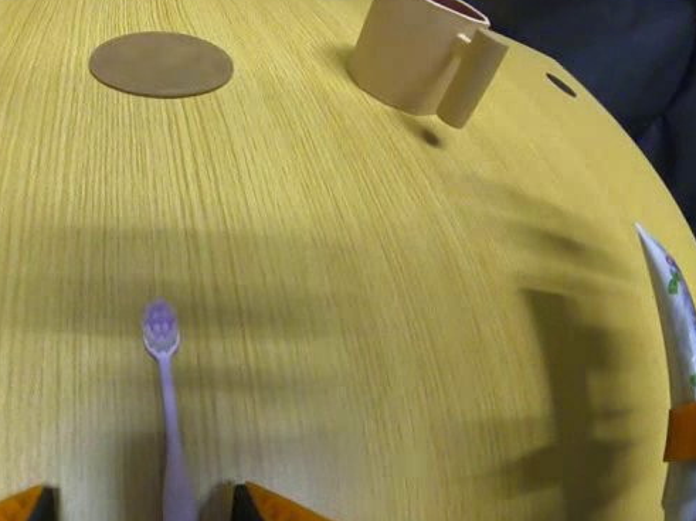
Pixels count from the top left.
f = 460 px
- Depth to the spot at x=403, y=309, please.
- 0.207 metres.
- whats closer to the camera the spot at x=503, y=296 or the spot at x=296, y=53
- The spot at x=503, y=296.
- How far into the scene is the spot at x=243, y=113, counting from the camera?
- 0.238 metres.
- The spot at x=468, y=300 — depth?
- 0.230 metres.
